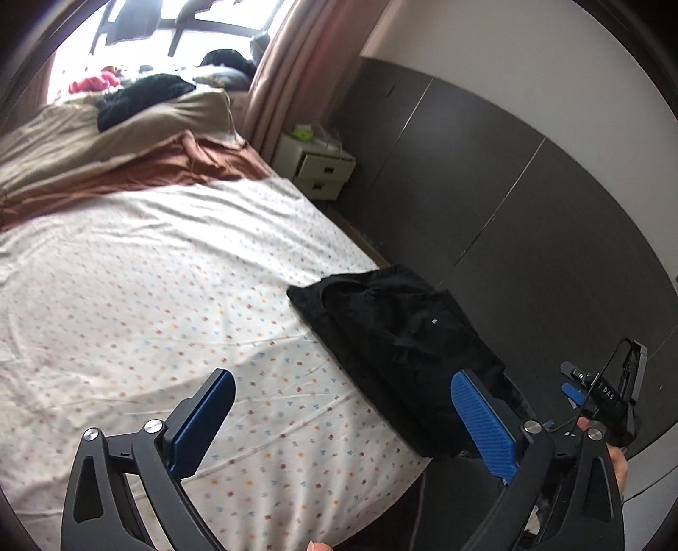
**Question:** For this photo, is the point at (x=320, y=155) or the black garment at (x=403, y=335) closer to the camera?
a) the point at (x=320, y=155)
b) the black garment at (x=403, y=335)
**Answer:** b

**Question:** Please determine how far apart the white dotted sheet at (x=148, y=297) and the black garment at (x=403, y=335) are.
a) 42 cm
b) 95 cm
c) 142 cm
d) 63 cm
**Answer:** a

**Question:** what's the gap in depth from the point at (x=384, y=451) to the point at (x=308, y=297)
a) 5 cm
b) 10 cm
**Answer:** b

